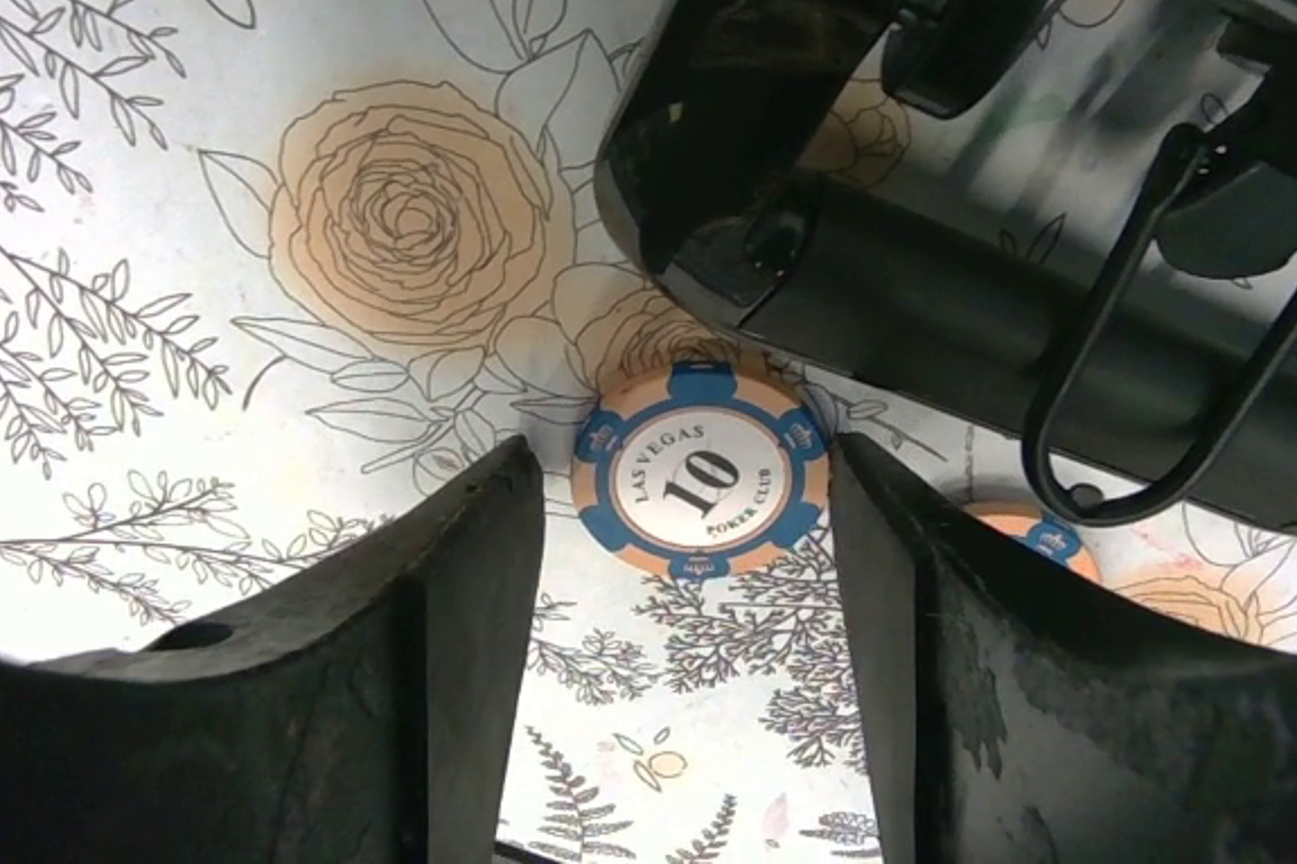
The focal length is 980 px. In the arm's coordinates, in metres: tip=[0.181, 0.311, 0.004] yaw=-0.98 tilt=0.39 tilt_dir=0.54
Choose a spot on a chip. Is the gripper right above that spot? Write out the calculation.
Chip: pixel (698, 447)
Where the gripper would land: (685, 453)
Error right in the picture ≈ 0.002 m
Error up in the picture ≈ 0.002 m
Picture right, in the arm's axes = (cos(yaw), sin(yaw)) = (cos(-0.98), sin(-0.98)) = (0.557, -0.830)
Picture up, in the arm's axes = (-sin(yaw), cos(yaw)) = (0.830, 0.557)
Move = error right · picture right + error up · picture up = 0.002 · (0.557, -0.830) + 0.002 · (0.830, 0.557) = (0.003, -0.001) m
Goal = tip + move = (0.181, 0.311) + (0.003, -0.001) = (0.184, 0.310) m
Distance to move = √(0.003² + (-0.001)²) = 0.003 m
Lined up (within 0.02 m)? 0.003 < 0.02, so yes
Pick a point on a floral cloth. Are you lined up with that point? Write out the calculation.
Floral cloth: pixel (179, 41)
Where the gripper would land: (685, 453)
Error right in the picture ≈ -0.061 m
Error up in the picture ≈ 0.063 m
Picture right, in the arm's axes = (cos(yaw), sin(yaw)) = (cos(-0.98), sin(-0.98)) = (0.557, -0.830)
Picture up, in the arm's axes = (-sin(yaw), cos(yaw)) = (0.830, 0.557)
Move = error right · picture right + error up · picture up = -0.061 · (0.557, -0.830) + 0.063 · (0.830, 0.557) = (0.018, 0.086) m
Goal = tip + move = (0.181, 0.311) + (0.018, 0.086) = (0.199, 0.397) m
Distance to move = √(0.018² + 0.086²) = 0.088 m
Lined up (within 0.02 m)? 0.088 ≥ 0.02, so no
